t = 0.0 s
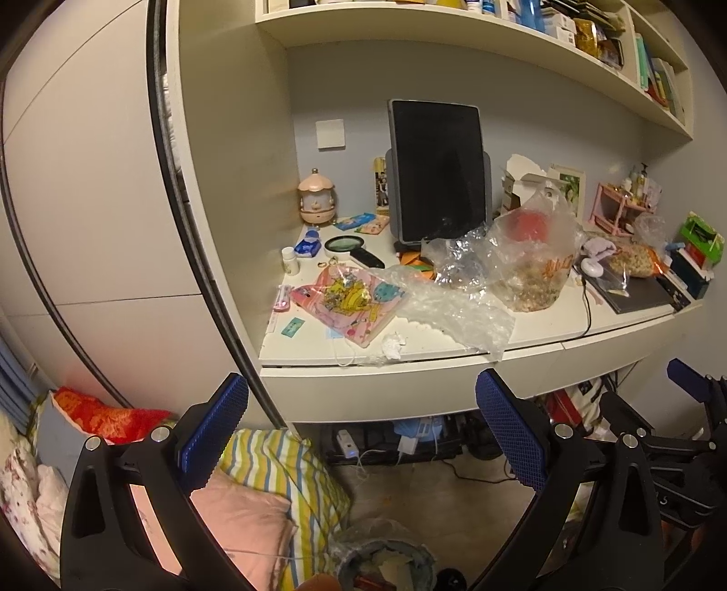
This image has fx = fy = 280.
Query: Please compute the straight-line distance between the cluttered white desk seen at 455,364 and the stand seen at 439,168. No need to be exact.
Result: 41cm
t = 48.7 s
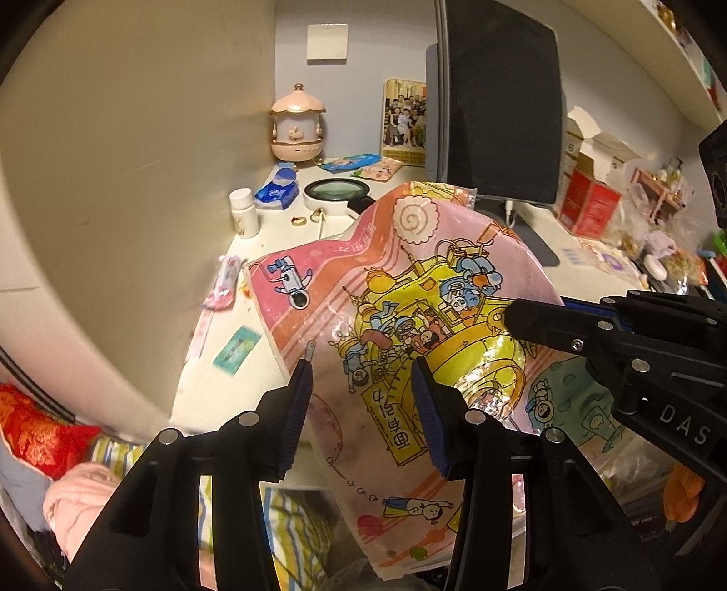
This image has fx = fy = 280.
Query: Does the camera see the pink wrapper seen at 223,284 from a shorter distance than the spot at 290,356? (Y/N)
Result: N
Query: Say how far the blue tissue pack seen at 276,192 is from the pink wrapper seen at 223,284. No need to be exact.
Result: 21cm
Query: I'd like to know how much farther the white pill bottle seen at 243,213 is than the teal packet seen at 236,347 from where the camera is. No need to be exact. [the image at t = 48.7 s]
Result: 9cm
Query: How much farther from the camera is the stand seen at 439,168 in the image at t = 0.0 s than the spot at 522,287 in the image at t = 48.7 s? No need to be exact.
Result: 44cm
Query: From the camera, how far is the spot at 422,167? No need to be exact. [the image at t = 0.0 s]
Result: 55cm
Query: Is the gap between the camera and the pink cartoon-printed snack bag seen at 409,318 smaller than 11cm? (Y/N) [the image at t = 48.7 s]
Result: N
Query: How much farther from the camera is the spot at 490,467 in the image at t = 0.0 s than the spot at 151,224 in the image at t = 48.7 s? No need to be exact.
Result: 74cm
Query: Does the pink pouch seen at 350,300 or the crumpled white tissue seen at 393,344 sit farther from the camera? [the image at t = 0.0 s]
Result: the pink pouch
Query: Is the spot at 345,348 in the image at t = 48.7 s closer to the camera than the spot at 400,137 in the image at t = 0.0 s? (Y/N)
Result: Y
